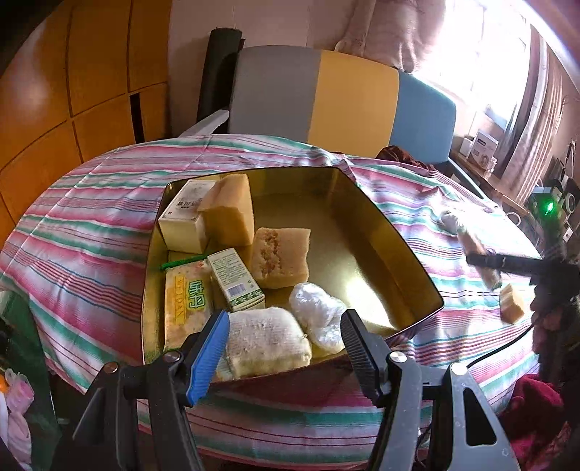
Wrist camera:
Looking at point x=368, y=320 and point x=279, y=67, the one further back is point x=279, y=67.
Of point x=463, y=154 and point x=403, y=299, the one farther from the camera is point x=463, y=154.
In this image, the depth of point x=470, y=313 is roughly 23.5 centimeters.
